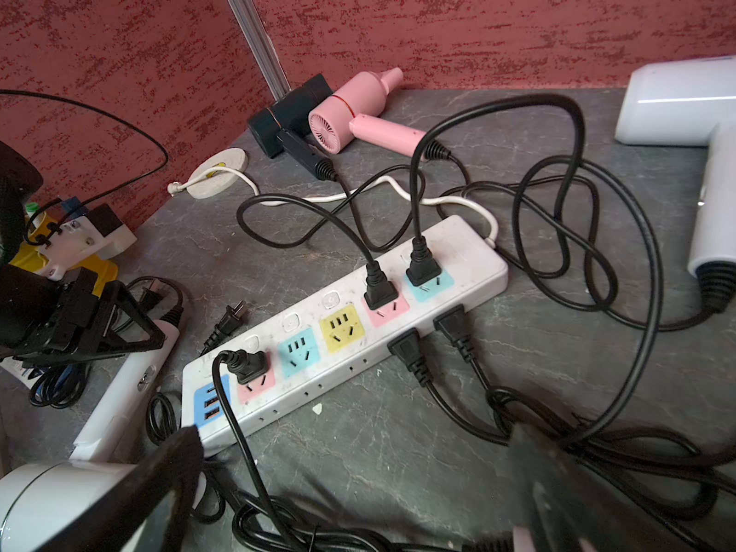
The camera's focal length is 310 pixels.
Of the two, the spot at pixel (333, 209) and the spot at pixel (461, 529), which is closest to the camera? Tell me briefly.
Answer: The spot at pixel (461, 529) is closer to the camera.
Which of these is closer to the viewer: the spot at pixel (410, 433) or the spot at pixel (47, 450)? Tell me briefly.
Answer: That's the spot at pixel (410, 433).
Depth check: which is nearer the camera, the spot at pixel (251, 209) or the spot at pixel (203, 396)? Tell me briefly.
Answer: The spot at pixel (203, 396) is closer to the camera.
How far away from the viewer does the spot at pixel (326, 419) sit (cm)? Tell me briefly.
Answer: Roughly 26 cm.
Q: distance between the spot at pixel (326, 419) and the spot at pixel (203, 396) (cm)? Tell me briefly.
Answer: 11 cm or so.
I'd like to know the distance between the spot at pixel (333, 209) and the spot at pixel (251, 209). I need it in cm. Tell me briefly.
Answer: Looks like 15 cm.
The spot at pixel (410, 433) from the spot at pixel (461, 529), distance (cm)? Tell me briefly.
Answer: Best guess: 6 cm.
